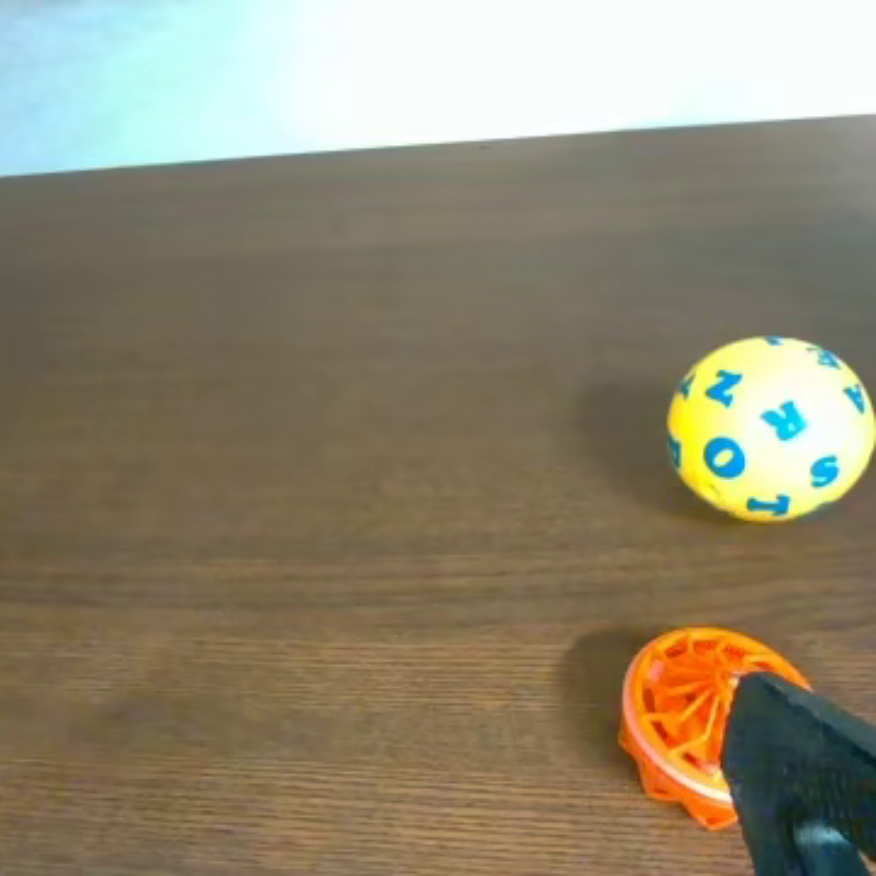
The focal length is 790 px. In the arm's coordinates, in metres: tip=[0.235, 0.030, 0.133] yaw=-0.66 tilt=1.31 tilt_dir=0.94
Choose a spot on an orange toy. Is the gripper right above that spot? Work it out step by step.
Orange toy: pixel (692, 660)
Where the gripper would land: below the image
Gap right in the image ≈ 0.085 m
Gap up in the image ≈ 0.080 m
Image right, in the arm's axes = (cos(yaw), sin(yaw)) = (cos(-0.66), sin(-0.66)) = (0.790, -0.613)
Image up, in the arm's axes = (-sin(yaw), cos(yaw)) = (0.613, 0.790)
Move = gap right · image right + gap up · image up = 0.085 · (0.790, -0.613) + 0.080 · (0.613, 0.790) = (0.116, 0.011) m
New position = tip + move = (0.235, 0.030) + (0.116, 0.011) = (0.351, 0.041) m
Length of the move = √(0.116² + 0.011²) = 0.117 m
Lined up (within 0.02 m)? 0.117 ≥ 0.02, so no
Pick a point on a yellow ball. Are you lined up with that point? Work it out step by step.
Yellow ball: pixel (770, 410)
Where the gripper would land: below the image
Gap right in the image ≈ 0.124 m
Gap up in the image ≈ 0.148 m
Image right, in the arm's axes = (cos(yaw), sin(yaw)) = (cos(-0.66), sin(-0.66)) = (0.790, -0.613)
Image up, in the arm's axes = (-sin(yaw), cos(yaw)) = (0.613, 0.790)
Move = gap right · image right + gap up · image up = 0.124 · (0.790, -0.613) + 0.148 · (0.613, 0.790) = (0.189, 0.041) m
New position = tip + move = (0.235, 0.030) + (0.189, 0.041) = (0.424, 0.071) m
Length of the move = √(0.189² + 0.041²) = 0.193 m
Lined up (within 0.02 m)? 0.193 ≥ 0.02, so no
